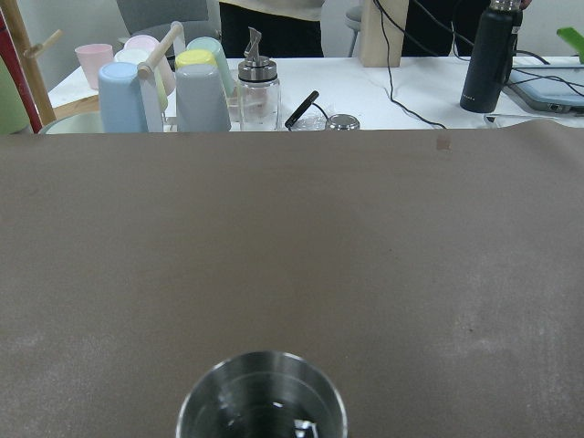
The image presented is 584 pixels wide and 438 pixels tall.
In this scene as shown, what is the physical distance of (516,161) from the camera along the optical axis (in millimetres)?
474

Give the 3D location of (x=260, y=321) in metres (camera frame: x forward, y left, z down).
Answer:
(0.291, 0.022, 0.069)

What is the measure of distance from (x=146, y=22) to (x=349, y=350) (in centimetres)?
198.6

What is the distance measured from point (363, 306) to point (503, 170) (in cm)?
26.3

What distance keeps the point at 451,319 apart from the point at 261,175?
0.238 meters

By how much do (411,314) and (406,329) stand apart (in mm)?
15

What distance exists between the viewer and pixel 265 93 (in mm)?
554

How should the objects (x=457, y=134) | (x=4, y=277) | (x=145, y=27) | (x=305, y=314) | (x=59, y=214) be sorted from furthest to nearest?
(x=145, y=27) > (x=457, y=134) > (x=59, y=214) > (x=4, y=277) > (x=305, y=314)

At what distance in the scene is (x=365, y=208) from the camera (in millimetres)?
399

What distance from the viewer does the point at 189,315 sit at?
29.5cm

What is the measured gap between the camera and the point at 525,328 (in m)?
0.287

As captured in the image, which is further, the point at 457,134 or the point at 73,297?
the point at 457,134

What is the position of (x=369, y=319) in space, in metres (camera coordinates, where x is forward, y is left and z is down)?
(0.293, -0.053, 0.068)

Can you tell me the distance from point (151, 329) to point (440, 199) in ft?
0.940

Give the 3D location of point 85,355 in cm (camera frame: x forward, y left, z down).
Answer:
(26.8, 13.1, 8.5)

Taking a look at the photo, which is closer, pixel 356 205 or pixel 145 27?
pixel 356 205

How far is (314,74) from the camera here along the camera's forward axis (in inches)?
40.72

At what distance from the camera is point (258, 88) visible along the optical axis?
0.549 m

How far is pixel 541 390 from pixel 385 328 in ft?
0.317

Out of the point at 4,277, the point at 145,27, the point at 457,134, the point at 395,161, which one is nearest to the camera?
the point at 4,277

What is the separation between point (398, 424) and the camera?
234mm

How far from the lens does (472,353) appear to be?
0.271 metres

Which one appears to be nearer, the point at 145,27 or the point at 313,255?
the point at 313,255
